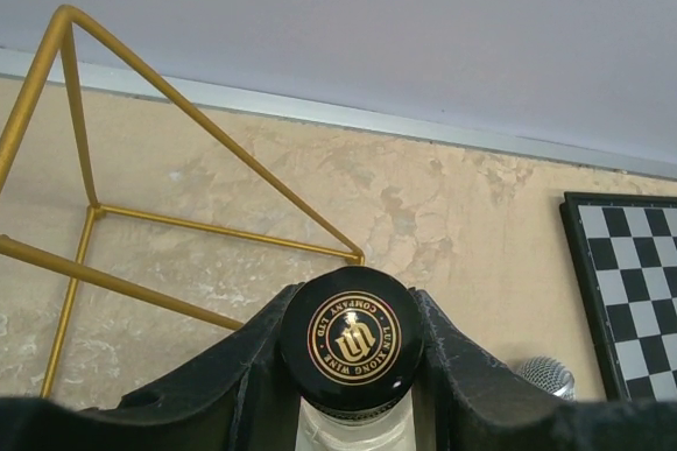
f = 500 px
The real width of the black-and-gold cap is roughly 2.9 cm.
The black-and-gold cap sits 10.1 cm from the camera.
